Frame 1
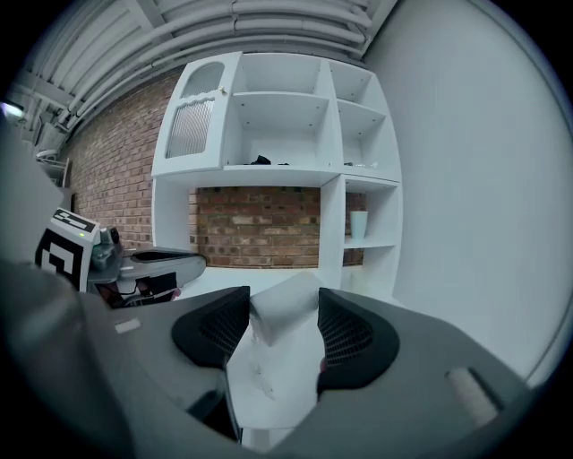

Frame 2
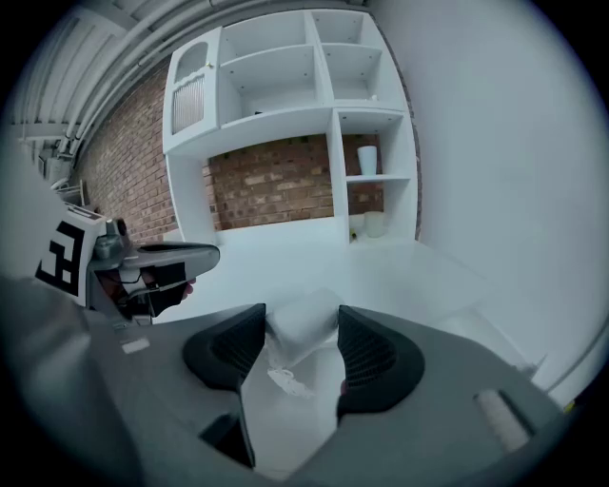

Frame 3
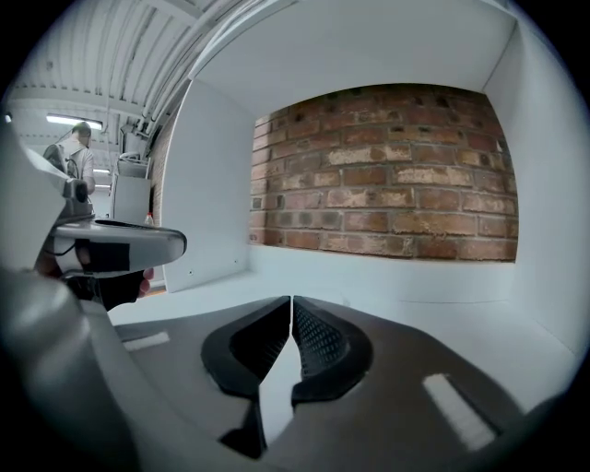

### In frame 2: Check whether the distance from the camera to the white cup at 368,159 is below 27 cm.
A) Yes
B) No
B) No

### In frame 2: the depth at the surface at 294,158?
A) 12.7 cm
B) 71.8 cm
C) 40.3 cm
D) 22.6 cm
B) 71.8 cm

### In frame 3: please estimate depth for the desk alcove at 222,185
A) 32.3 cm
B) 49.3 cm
A) 32.3 cm

